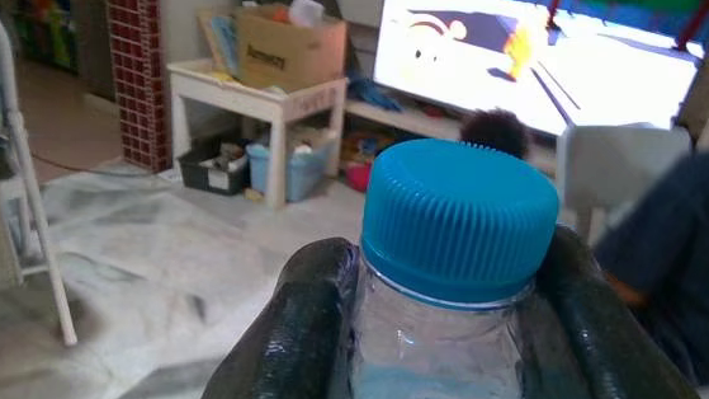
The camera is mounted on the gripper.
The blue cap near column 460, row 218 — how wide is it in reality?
about 27 mm
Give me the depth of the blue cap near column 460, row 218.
about 67 mm
